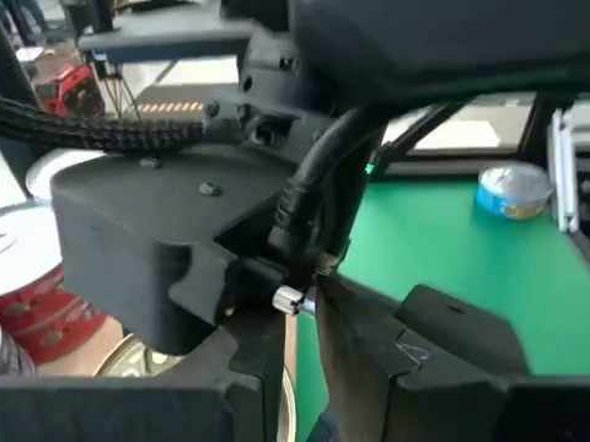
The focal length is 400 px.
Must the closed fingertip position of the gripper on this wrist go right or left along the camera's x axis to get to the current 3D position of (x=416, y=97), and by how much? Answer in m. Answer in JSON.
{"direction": "right", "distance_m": 0.021}

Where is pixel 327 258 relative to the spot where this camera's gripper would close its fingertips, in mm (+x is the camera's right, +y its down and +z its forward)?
(8, -9, 11)

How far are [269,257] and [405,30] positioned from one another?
51 mm

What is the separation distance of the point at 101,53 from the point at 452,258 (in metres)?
0.82

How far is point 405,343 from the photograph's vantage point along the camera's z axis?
70 millimetres

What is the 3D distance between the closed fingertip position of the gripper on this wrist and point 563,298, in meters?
0.43

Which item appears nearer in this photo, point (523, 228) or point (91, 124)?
point (91, 124)

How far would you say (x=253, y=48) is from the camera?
0.12 m

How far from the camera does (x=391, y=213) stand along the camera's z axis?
55.0 cm

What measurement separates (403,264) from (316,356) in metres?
0.16

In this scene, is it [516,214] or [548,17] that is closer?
[548,17]

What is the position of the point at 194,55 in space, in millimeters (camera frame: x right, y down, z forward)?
(-217, -355, 841)

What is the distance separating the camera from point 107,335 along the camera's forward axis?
244 millimetres

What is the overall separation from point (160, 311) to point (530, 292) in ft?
1.50

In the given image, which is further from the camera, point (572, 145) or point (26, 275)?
point (572, 145)

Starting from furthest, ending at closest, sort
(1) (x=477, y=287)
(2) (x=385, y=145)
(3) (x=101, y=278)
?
(2) (x=385, y=145) → (1) (x=477, y=287) → (3) (x=101, y=278)

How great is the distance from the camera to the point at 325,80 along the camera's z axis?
10.9cm

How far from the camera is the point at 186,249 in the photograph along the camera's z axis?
0.07 meters

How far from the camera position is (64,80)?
239.4 cm

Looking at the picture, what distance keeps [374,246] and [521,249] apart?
170 millimetres

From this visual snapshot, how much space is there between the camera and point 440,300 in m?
0.10

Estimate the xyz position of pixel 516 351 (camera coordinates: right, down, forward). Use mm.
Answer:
(49, 29, 91)

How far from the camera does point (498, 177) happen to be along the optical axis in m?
0.55

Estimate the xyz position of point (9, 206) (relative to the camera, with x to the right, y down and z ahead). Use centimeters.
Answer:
(-18.9, -0.9, 24.7)

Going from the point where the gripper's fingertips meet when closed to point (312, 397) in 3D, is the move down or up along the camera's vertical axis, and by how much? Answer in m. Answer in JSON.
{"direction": "down", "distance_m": 0.137}

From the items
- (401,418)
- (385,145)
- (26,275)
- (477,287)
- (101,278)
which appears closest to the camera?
(401,418)

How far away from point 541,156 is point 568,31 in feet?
1.90
